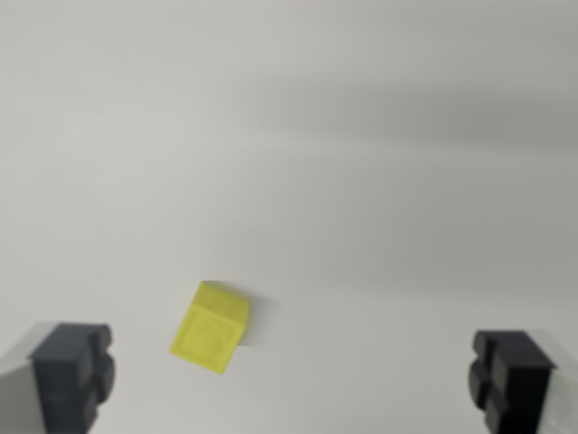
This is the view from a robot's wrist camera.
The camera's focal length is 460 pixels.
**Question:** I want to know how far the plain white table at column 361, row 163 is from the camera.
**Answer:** Roughly 43.7 cm.

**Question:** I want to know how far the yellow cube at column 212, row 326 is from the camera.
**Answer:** Roughly 41.8 cm.

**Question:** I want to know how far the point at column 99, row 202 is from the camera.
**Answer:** Roughly 43.9 cm.

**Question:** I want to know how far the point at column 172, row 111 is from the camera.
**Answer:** Roughly 42.2 cm.

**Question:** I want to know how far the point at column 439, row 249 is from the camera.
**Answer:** Roughly 45.9 cm.

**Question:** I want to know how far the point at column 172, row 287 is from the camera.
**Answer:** Roughly 46.1 cm.

